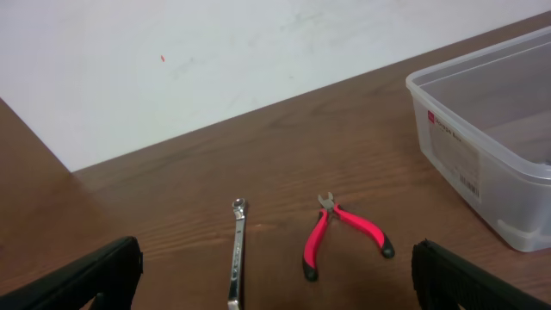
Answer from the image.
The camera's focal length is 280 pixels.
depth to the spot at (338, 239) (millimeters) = 288
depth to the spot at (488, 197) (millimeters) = 224
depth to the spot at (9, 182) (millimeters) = 540
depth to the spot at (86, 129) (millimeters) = 624
